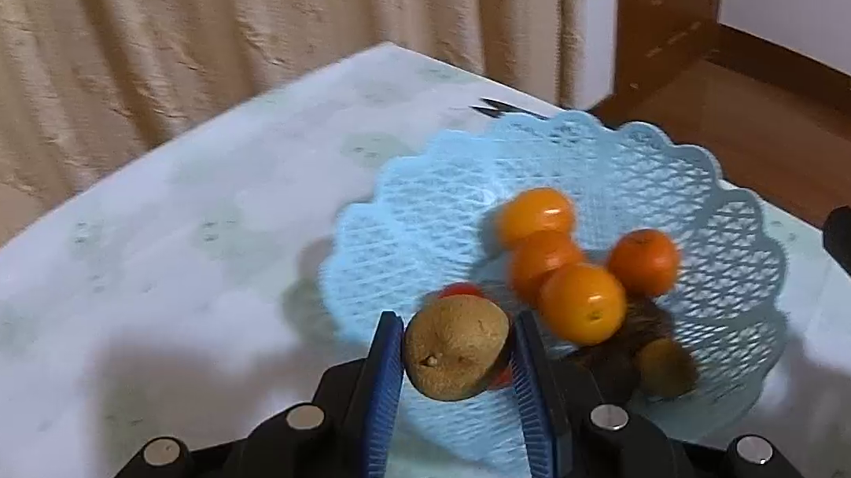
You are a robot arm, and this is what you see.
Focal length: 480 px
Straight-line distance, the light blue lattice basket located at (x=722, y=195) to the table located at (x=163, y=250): 368 millimetres.
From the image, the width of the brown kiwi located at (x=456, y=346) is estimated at 25 millimetres.
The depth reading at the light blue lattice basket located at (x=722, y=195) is 230 millimetres.
